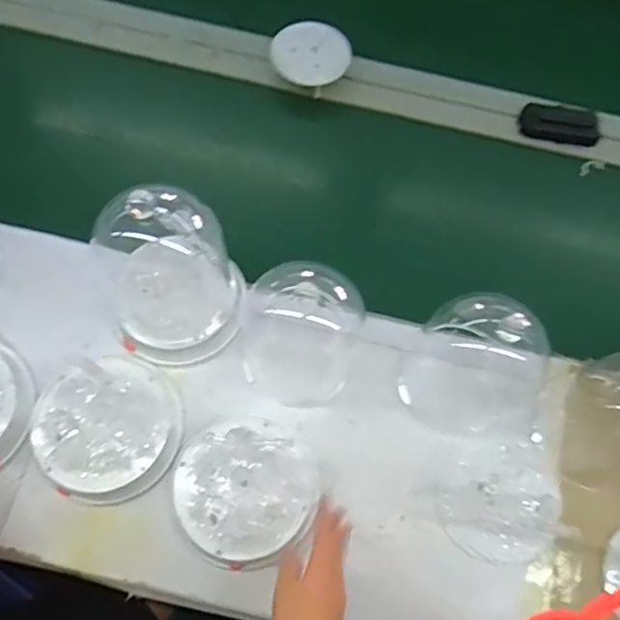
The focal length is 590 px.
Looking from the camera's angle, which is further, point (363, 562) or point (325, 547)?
point (363, 562)

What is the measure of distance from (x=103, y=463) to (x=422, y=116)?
624 millimetres

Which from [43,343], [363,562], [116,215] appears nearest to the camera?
[116,215]

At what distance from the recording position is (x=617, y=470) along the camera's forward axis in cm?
64.1

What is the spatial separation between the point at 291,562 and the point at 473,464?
251 mm

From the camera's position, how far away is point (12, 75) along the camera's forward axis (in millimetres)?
1025

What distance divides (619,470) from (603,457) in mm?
24

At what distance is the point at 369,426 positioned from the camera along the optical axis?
66.5 centimetres

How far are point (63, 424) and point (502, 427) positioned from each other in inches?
18.33

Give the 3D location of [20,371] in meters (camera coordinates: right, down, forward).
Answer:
(-0.311, 0.066, 0.639)

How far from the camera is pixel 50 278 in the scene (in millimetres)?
721

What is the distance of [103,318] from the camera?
684mm

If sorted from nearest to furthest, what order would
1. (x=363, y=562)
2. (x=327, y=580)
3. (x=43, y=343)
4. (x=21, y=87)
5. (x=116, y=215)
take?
1. (x=327, y=580)
2. (x=116, y=215)
3. (x=363, y=562)
4. (x=43, y=343)
5. (x=21, y=87)

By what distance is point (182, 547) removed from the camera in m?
0.61

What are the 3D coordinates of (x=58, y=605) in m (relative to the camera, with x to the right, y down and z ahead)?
(-0.349, 0.410, 0.824)

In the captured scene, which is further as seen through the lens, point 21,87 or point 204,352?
point 21,87

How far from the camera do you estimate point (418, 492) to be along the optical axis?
0.64 m

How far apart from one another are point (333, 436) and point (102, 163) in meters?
0.75

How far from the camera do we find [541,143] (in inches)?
33.03

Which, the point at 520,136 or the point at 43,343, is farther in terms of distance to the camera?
the point at 520,136

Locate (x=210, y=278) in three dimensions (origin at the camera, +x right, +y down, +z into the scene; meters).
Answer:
(-0.106, -0.033, 0.632)

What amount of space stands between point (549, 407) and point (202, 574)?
0.42 meters

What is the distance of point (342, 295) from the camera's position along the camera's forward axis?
60.7cm
